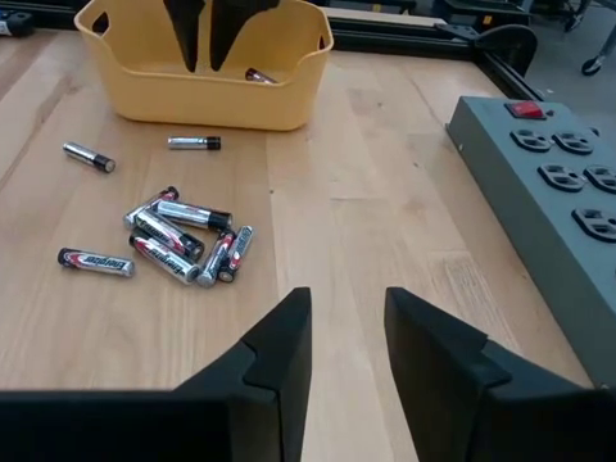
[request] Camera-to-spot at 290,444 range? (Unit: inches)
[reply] 3.0
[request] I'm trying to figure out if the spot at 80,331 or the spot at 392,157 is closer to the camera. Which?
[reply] spot at 80,331
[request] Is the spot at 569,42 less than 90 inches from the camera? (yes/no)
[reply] no
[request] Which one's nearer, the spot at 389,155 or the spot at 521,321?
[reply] spot at 521,321
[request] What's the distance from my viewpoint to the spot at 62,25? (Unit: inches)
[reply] 19.1
